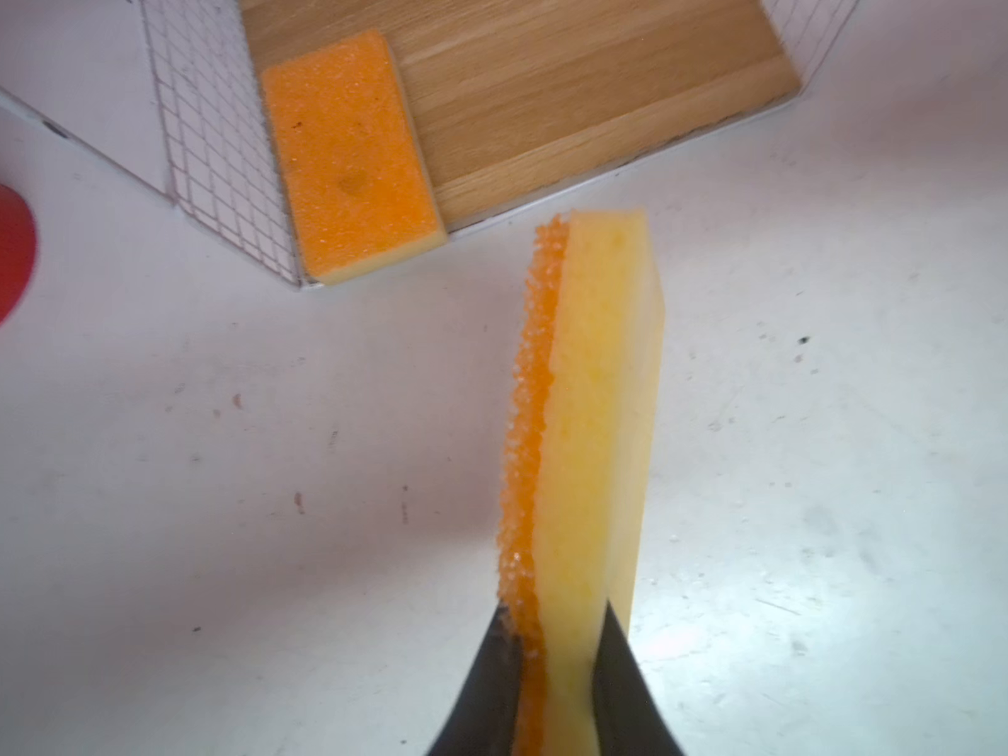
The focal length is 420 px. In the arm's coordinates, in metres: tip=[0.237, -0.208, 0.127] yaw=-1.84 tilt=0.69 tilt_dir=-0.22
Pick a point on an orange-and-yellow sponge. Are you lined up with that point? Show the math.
Orange-and-yellow sponge: pixel (579, 436)
Going straight down, the gripper lands at: (548, 615)
Error right in the image ≈ 0.006 m
Error up in the image ≈ 0.035 m
Image right, in the arm's axes = (cos(yaw), sin(yaw)) = (cos(-1.84), sin(-1.84)) = (-0.266, -0.964)
Image up, in the arm's axes = (-sin(yaw), cos(yaw)) = (0.964, -0.266)
Move = error right * image right + error up * image up = 0.006 * (-0.266, -0.964) + 0.035 * (0.964, -0.266) = (0.032, -0.015) m
New position = tip + move = (0.237, -0.208) + (0.032, -0.015) = (0.269, -0.223) m
Length of the move = sqrt(0.032^2 + (-0.015)^2) = 0.035 m
Lined up (within 0.02 m)? 0.035 >= 0.02, so no
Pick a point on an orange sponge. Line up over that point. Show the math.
Orange sponge: pixel (361, 198)
Going straight down, the gripper lands at: (548, 615)
Error right in the image ≈ -0.098 m
Error up in the image ≈ 0.157 m
Image right, in the arm's axes = (cos(yaw), sin(yaw)) = (cos(-1.84), sin(-1.84)) = (-0.266, -0.964)
Image up, in the arm's axes = (-sin(yaw), cos(yaw)) = (0.964, -0.266)
Move = error right * image right + error up * image up = -0.098 * (-0.266, -0.964) + 0.157 * (0.964, -0.266) = (0.177, 0.053) m
New position = tip + move = (0.237, -0.208) + (0.177, 0.053) = (0.414, -0.155) m
Length of the move = sqrt(0.177^2 + 0.053^2) = 0.185 m
Lined up before the move (within 0.02 m)? 0.185 >= 0.02, so no
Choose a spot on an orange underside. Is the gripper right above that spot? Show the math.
Orange underside: pixel (533, 379)
Going straight down, the gripper lands at: (548, 615)
Error right in the image ≈ -0.002 m
Error up in the image ≈ 0.045 m
Image right, in the arm's axes = (cos(yaw), sin(yaw)) = (cos(-1.84), sin(-1.84)) = (-0.266, -0.964)
Image up, in the arm's axes = (-sin(yaw), cos(yaw)) = (0.964, -0.266)
Move = error right * image right + error up * image up = -0.002 * (-0.266, -0.964) + 0.045 * (0.964, -0.266) = (0.044, -0.010) m
New position = tip + move = (0.237, -0.208) + (0.044, -0.010) = (0.281, -0.218) m
Length of the move = sqrt(0.044^2 + (-0.010)^2) = 0.045 m
Lined up (within 0.02 m)? 0.045 >= 0.02, so no
